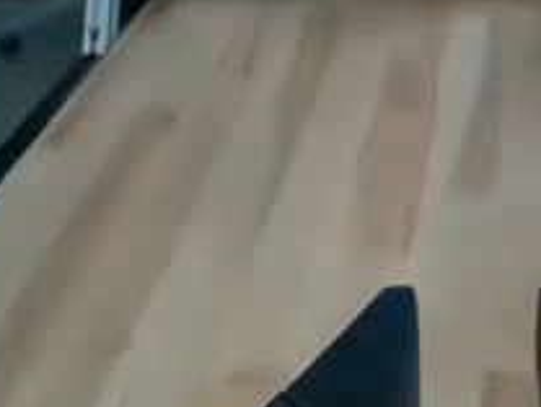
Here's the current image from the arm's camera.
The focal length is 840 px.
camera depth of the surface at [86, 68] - 0.686 metres
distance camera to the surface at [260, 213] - 0.504 metres
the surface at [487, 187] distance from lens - 0.485 metres
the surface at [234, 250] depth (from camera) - 0.482 metres
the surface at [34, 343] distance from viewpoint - 0.454 metres
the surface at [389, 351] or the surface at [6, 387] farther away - the surface at [6, 387]
